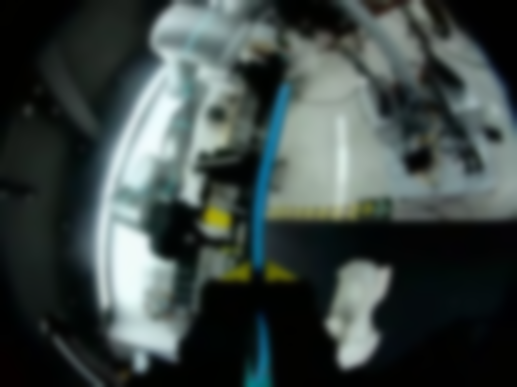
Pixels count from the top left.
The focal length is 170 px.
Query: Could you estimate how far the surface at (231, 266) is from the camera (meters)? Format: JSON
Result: {"estimate_m": 2.32}
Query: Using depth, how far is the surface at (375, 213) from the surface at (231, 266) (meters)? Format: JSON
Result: {"estimate_m": 2.02}
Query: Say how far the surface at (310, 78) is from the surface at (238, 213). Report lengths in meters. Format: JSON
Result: {"estimate_m": 2.56}
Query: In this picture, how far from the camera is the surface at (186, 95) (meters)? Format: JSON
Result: {"estimate_m": 0.57}
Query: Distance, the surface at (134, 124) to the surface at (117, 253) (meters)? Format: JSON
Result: {"estimate_m": 2.35}
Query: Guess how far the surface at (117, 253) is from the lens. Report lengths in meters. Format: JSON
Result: {"estimate_m": 2.21}
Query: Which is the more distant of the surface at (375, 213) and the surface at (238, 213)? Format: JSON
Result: {"estimate": "surface at (238, 213)"}
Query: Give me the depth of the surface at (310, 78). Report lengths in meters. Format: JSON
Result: {"estimate_m": 2.06}
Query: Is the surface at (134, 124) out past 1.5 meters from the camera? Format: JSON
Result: {"estimate": true}
